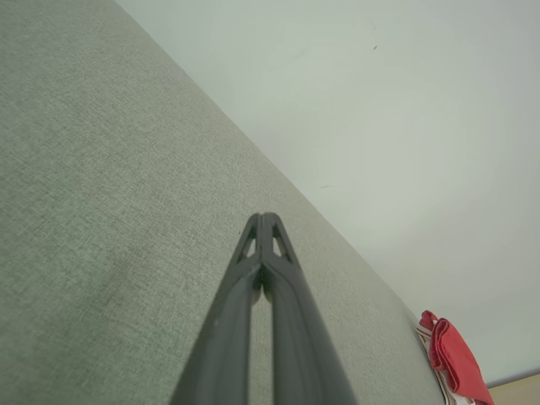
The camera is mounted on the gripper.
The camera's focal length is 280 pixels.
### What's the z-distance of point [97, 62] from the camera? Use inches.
The depth is 8.5 inches.

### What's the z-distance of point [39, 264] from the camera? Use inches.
The depth is 4.4 inches.

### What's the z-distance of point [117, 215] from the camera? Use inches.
The depth is 6.0 inches.

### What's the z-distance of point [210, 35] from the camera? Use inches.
The depth is 17.9 inches.

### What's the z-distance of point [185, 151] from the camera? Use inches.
The depth is 10.0 inches.

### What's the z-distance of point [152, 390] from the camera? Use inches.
The depth is 4.9 inches.

